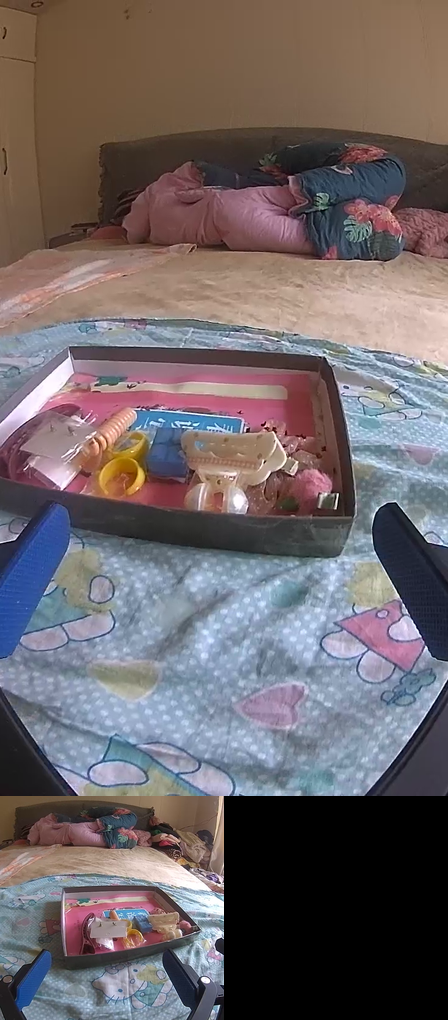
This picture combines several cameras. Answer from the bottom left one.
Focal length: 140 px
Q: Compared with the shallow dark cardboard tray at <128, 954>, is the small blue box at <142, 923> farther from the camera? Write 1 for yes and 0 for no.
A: 1
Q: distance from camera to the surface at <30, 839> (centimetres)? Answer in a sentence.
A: Measured from the camera, the surface at <30, 839> is 121 centimetres away.
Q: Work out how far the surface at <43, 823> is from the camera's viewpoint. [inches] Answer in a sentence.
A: The surface at <43, 823> sits 53 inches from the camera.
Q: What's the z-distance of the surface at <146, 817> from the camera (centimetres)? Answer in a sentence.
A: From where the picture was taken, the surface at <146, 817> is about 171 centimetres away.
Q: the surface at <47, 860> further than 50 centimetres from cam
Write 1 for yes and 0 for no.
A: 1
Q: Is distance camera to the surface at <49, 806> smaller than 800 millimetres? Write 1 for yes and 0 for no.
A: 0
